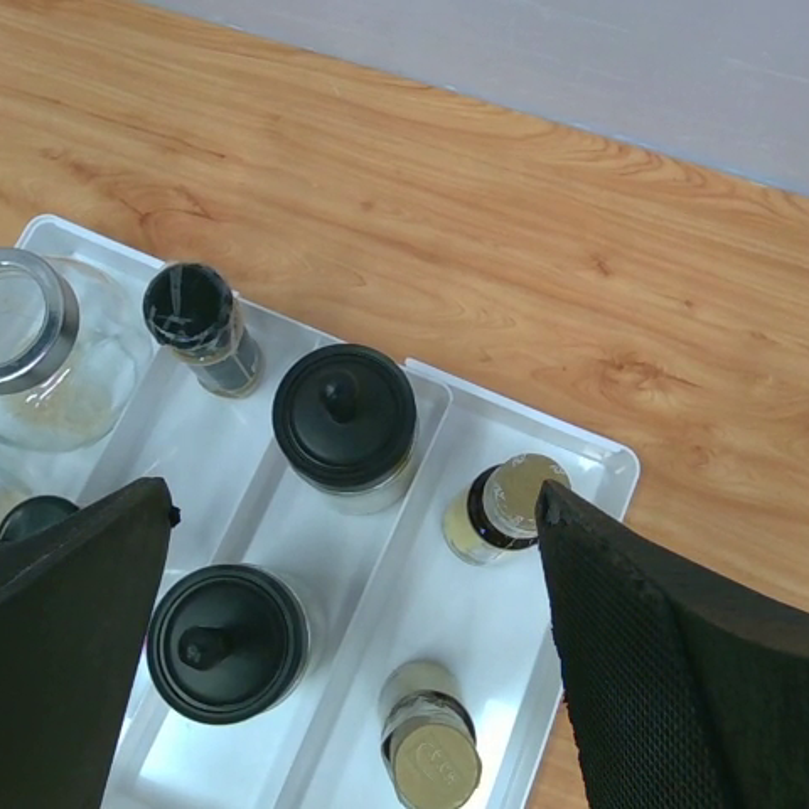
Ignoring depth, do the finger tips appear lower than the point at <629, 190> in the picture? yes
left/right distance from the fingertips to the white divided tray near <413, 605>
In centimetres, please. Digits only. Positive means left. -2.7
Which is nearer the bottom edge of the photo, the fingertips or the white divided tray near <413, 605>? the white divided tray near <413, 605>
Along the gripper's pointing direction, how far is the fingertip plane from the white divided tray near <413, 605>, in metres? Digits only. 0.088
